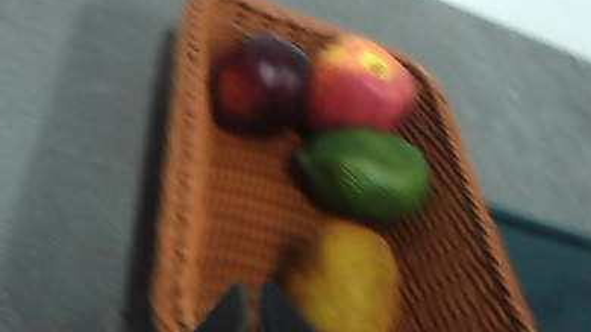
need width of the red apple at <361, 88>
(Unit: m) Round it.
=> 0.07
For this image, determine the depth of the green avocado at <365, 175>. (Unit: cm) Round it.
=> 39
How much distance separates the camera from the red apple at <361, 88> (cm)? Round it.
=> 42
